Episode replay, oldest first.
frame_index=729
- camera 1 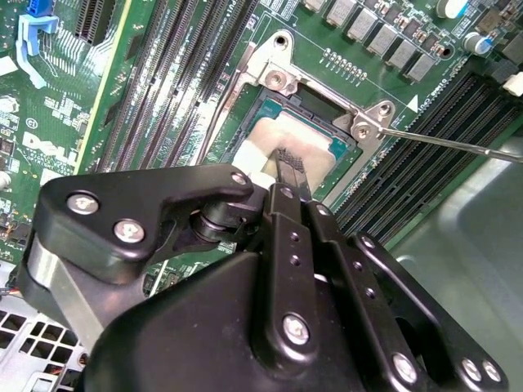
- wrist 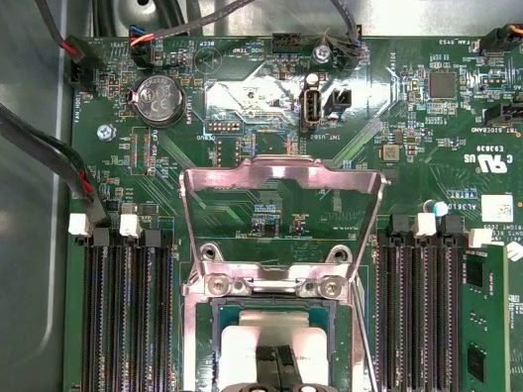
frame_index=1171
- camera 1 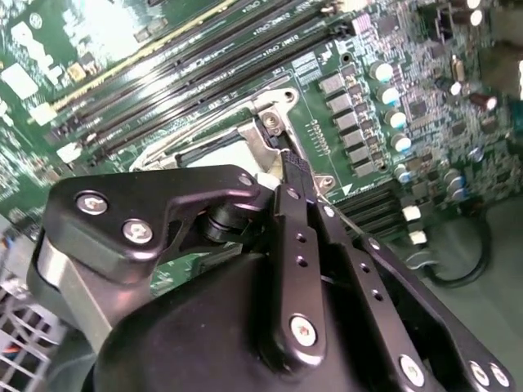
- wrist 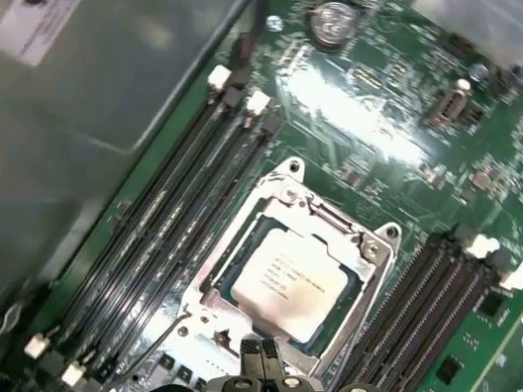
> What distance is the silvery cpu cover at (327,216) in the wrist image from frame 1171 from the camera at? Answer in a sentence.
The silvery cpu cover at (327,216) in the wrist image from frame 1171 lies at roughly 0.181 m from the camera.
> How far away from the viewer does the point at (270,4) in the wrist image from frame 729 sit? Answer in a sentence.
The distance from the camera to the point at (270,4) in the wrist image from frame 729 is 0.185 m.
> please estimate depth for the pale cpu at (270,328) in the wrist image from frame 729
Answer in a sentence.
The camera's distance to the pale cpu at (270,328) in the wrist image from frame 729 comes out to 0.158 m.
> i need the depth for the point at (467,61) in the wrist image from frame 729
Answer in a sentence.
Seen from the camera, the point at (467,61) in the wrist image from frame 729 lies at a depth of 0.172 m.
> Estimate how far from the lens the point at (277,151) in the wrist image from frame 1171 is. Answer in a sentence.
Along the camera's viewing axis, the point at (277,151) in the wrist image from frame 1171 is 0.187 m out.
